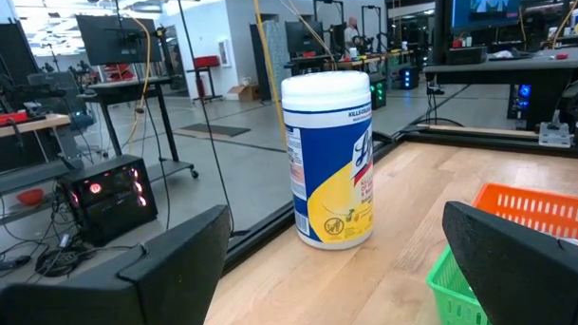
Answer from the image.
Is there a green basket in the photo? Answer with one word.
Yes
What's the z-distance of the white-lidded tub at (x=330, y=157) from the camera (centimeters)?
32.8 cm
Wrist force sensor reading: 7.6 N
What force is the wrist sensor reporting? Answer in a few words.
7.6 N
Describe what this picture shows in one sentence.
A gripper's dark fingers reach over a wooden tabletop holding a blue, white and yellow canister and orange and green plastic baskets, with desks, monitors and computers in a large workspace behind.
